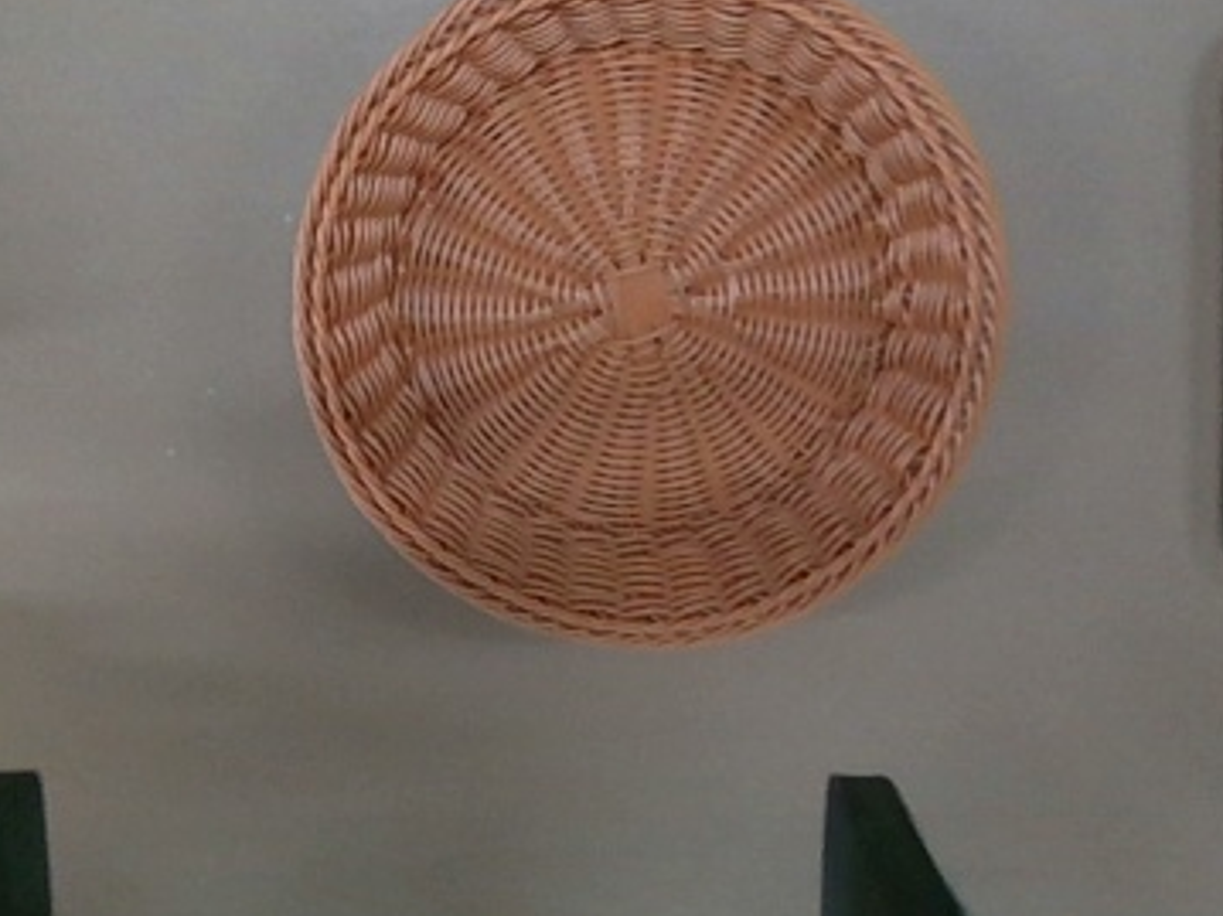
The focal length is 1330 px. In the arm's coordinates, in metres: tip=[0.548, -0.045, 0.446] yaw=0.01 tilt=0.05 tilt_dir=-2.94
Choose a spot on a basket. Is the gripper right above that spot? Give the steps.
Basket: pixel (645, 291)
Where the gripper would land: (554, 320)
Offset right in the image ~ 0.040 m
Offset up in the image ~ 0.013 m
Image right, in the arm's axes = (cos(yaw), sin(yaw)) = (cos(0.01), sin(0.01)) = (1.000, 0.010)
Image up, in the arm's axes = (-sin(yaw), cos(yaw)) = (-0.010, 1.000)
Move = offset right * image right + offset up * image up = 0.040 * (1.000, 0.010) + 0.013 * (-0.010, 1.000) = (0.040, 0.013) m
Goal = tip + move = (0.548, -0.045) + (0.040, 0.013) = (0.588, -0.032) m
Length of the move = sqrt(0.040**2 + 0.013**2) = 0.042 m
Lined up (within 0.02 m)? 0.042 >= 0.02, so no
